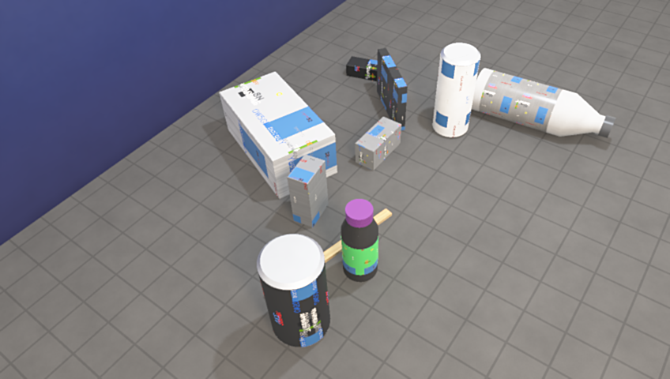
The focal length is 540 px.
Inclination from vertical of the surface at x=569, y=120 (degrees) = 22
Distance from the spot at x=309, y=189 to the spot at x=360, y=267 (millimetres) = 113
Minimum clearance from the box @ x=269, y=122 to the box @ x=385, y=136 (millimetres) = 33
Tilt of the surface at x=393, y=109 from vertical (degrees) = 0
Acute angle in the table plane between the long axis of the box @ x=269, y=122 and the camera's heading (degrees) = 28
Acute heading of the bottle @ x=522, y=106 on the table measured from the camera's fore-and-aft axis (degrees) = 56
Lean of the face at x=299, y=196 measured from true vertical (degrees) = 0
